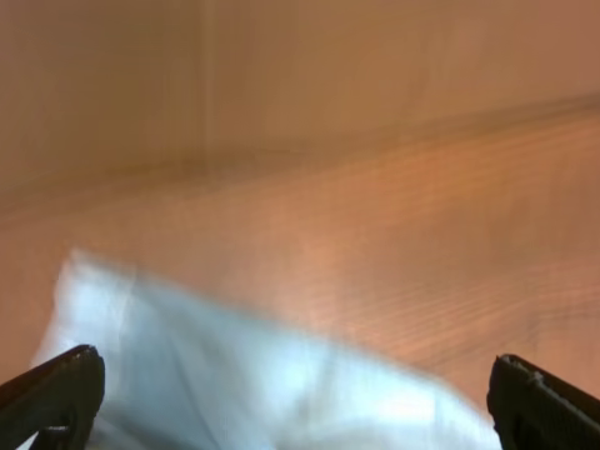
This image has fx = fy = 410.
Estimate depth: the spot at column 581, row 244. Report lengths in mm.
~337 millimetres
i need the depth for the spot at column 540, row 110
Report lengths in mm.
~364 millimetres
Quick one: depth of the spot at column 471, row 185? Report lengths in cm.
~34.9 centimetres
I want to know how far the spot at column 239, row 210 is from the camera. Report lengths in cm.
~30.9 centimetres
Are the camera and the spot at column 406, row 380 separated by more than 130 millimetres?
Yes
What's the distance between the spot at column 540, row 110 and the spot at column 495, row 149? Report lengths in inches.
~2.0 inches
